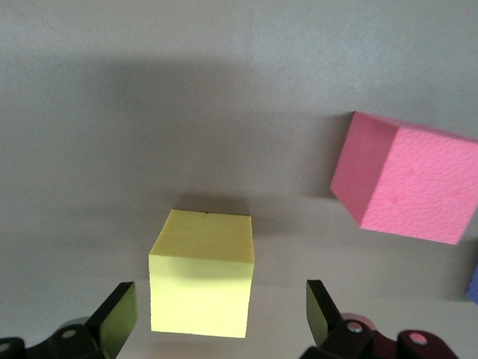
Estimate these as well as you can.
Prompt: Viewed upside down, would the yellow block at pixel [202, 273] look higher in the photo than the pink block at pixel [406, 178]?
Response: Yes

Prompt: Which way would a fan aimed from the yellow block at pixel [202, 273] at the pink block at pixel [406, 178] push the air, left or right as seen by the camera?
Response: Right

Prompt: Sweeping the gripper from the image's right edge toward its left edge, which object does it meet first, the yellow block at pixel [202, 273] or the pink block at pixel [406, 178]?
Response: The pink block

